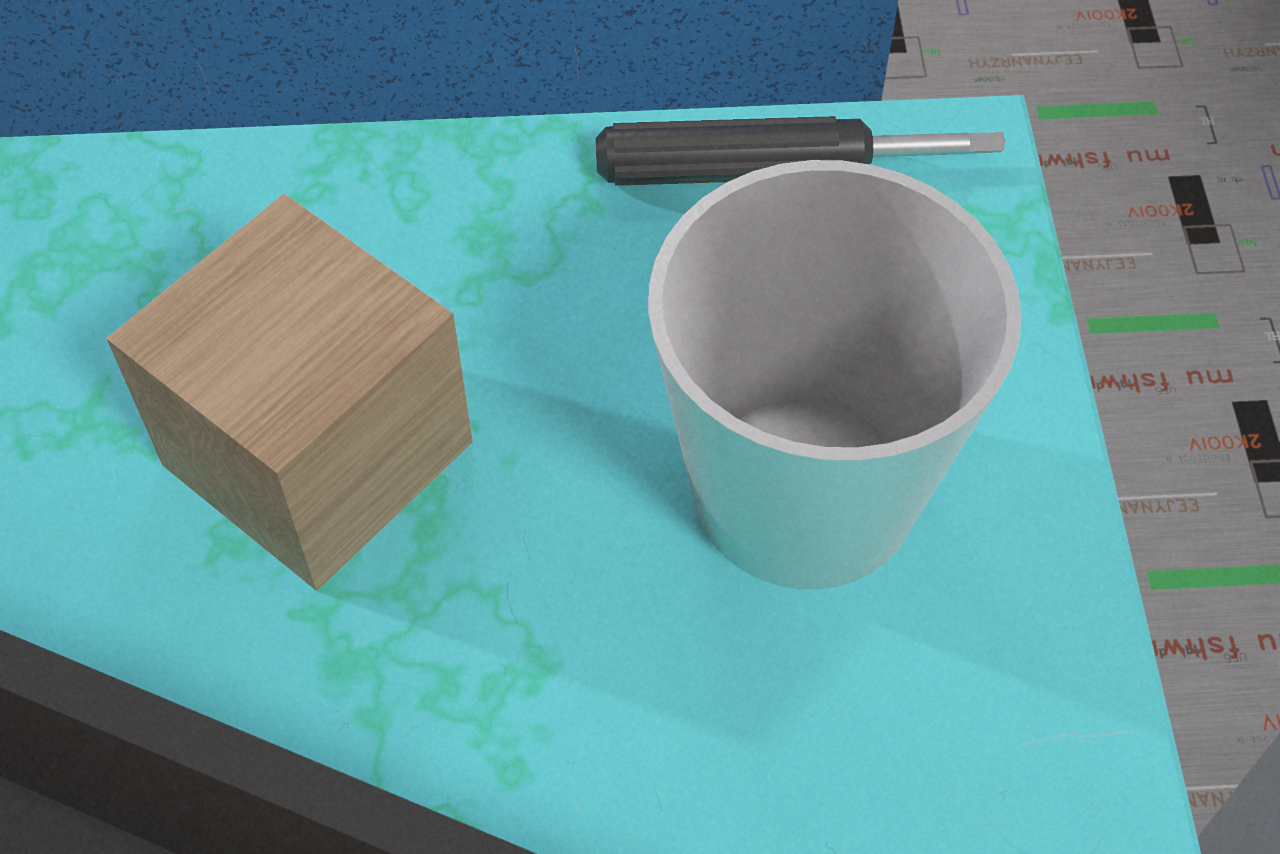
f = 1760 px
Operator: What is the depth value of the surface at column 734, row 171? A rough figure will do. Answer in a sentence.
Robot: In camera coordinates, the surface at column 734, row 171 has a depth of 49cm.
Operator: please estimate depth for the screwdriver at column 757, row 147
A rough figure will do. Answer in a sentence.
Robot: The depth of the screwdriver at column 757, row 147 is 49cm.
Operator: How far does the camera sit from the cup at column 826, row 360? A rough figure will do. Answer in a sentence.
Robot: The cup at column 826, row 360 has a depth from the camera of 44cm.
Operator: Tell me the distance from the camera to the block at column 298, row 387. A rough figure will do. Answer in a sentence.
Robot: The block at column 298, row 387 appears at a camera distance of 39cm.
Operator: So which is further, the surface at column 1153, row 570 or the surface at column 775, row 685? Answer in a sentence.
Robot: Between the surface at column 775, row 685 and the surface at column 1153, row 570, the one that lies farther from the camera is the surface at column 1153, row 570.
